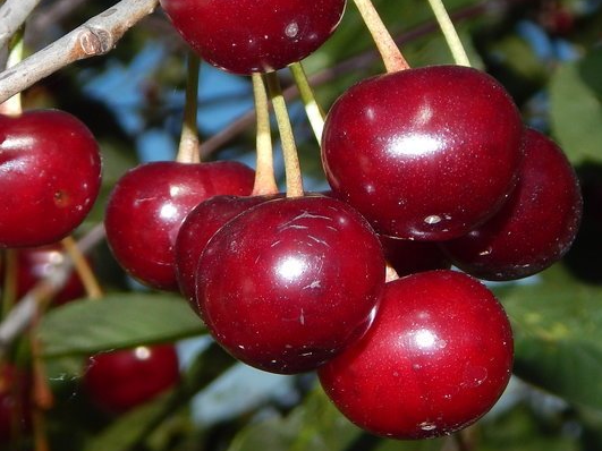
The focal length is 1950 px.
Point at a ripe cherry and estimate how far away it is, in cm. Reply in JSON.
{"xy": [425, 358], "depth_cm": 20.8}
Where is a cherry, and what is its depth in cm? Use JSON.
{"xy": [423, 150], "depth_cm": 19.7}
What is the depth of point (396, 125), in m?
0.200
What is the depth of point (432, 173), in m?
0.197
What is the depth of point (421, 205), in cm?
20.0
